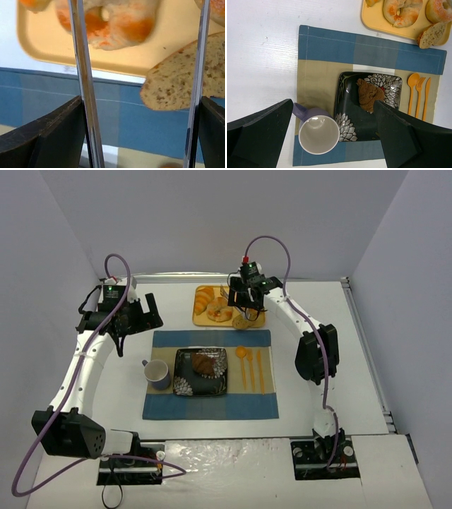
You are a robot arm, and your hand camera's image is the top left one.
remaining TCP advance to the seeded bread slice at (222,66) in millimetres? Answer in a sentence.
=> In the pointing direction, the distance still to close between the jaws and the seeded bread slice at (222,66) is 62 millimetres.
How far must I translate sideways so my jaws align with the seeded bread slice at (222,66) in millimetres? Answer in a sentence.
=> The lateral shift required before the jaws line up with the seeded bread slice at (222,66) is 73 millimetres right.
